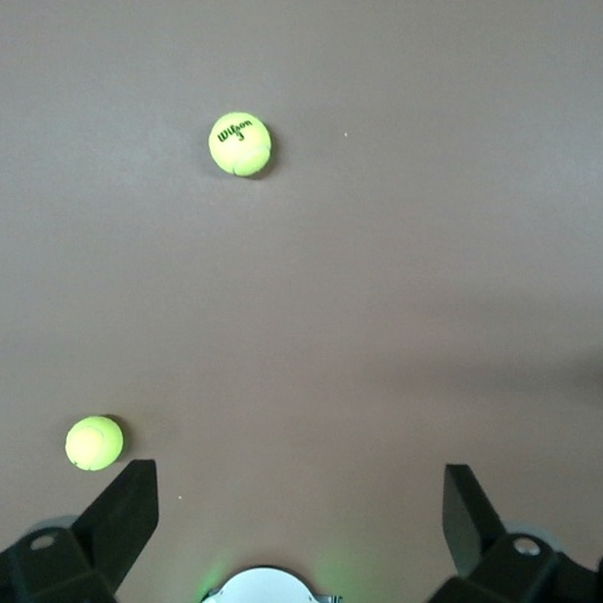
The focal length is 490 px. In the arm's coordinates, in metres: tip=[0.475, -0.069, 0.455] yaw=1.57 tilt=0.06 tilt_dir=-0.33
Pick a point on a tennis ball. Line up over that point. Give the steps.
Tennis ball: at (240, 143)
Spot straight below the gripper: (330, 304)
Offset right in the image: about -0.092 m
Offset up in the image: about 0.188 m
Image right, in the arm's axes = (cos(yaw), sin(yaw)) = (cos(1.57), sin(1.57)) = (0.001, 1.000)
Image up, in the arm's axes = (-sin(yaw), cos(yaw)) = (-1.000, 0.001)
Move = offset right * image right + offset up * image up = -0.092 * (0.001, 1.000) + 0.188 * (-1.000, 0.001) = (-0.188, -0.092) m
New position = tip + move = (0.475, -0.069) + (-0.188, -0.092) = (0.287, -0.161) m
Length of the move = sqrt((-0.188)^2 + (-0.092)^2) = 0.209 m
Lined up before the move (within 0.02 m)? 0.209 >= 0.02, so no
